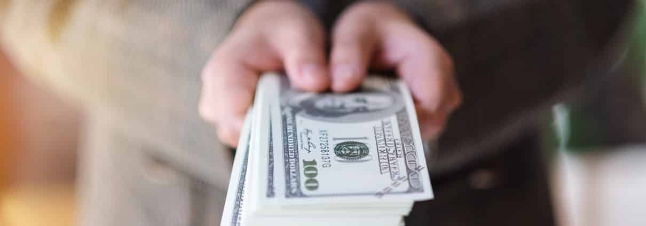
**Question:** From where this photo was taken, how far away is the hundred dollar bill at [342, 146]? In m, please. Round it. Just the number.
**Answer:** 0.36

